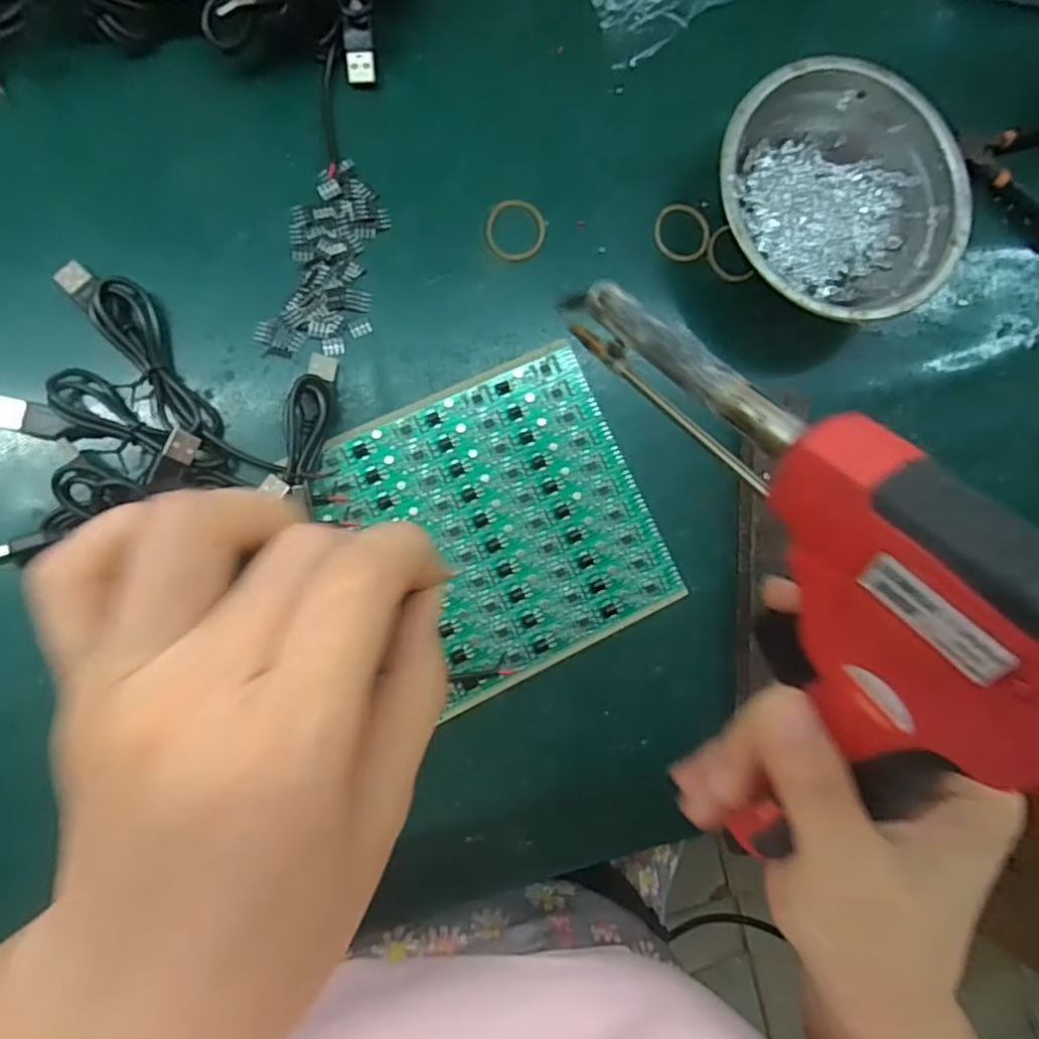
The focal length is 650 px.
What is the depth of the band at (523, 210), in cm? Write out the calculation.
Opposite edges: (484, 231), (547, 231)
True size ≈ 3.2 cm
Size in pixels = 547 - 484 = 63 px
Depth = focal length * true size / size in pixels = 650 * 3.2 / 63 = 33.0 cm
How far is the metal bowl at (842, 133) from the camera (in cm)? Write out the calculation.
Opposite edges: (846, 57), (846, 323)
True size ≈ 13.5 cm
Size in pixels = 323 - 57 = 266 px
Depth = focal length * true size / size in pixels = 650 * 13.5 / 266 = 33.0 cm
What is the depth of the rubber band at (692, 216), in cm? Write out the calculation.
Opposite edges: (682, 203), (682, 263)
True size ≈ 3.1 cm
Size in pixels = 263 - 203 = 60 px
Depth = focal length * true size / size in pixels = 650 * 3.1 / 60 = 33.6 cm
